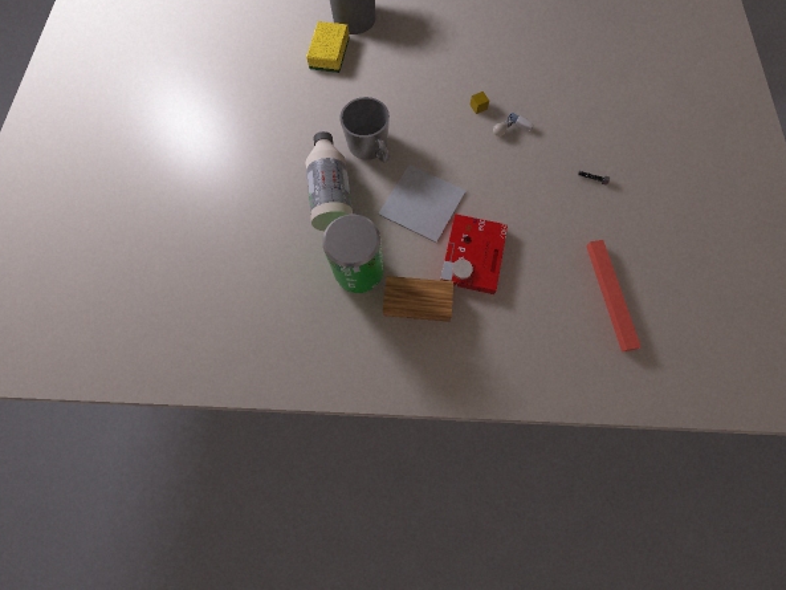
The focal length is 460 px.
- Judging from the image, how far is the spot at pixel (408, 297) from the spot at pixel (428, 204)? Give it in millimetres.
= 165
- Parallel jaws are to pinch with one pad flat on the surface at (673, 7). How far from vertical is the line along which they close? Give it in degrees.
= 0
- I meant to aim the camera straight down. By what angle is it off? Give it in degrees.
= 18
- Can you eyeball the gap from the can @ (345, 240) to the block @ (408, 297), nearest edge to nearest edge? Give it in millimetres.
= 9
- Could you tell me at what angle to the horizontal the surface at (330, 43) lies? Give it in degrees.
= 0
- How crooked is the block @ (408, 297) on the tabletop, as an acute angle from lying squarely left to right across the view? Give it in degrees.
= 6
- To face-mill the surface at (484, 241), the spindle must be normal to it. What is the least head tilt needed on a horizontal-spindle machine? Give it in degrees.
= 90
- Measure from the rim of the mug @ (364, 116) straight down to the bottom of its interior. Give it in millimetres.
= 58
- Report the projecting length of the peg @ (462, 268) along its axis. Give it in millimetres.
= 7
